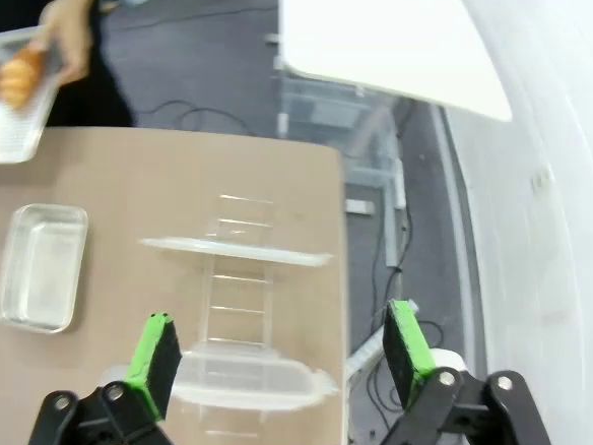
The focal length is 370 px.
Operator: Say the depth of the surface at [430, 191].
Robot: 1865 millimetres
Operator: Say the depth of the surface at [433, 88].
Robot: 765 millimetres
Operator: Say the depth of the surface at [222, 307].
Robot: 533 millimetres
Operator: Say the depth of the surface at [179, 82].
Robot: 1861 millimetres
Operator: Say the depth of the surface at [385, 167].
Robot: 1816 millimetres
